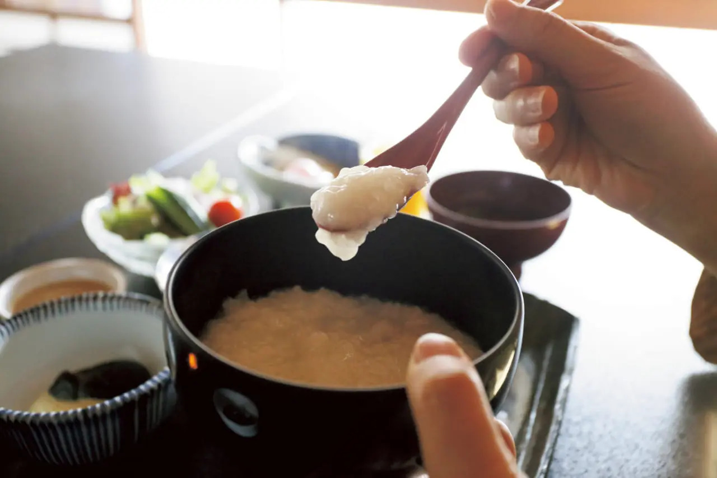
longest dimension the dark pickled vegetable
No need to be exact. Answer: ~5 centimetres.
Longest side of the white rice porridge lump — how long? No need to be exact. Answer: ~6 centimetres.
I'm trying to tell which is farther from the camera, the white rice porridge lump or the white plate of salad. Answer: The white plate of salad.
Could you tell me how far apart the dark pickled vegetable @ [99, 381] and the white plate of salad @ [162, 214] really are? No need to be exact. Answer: ~20 centimetres.
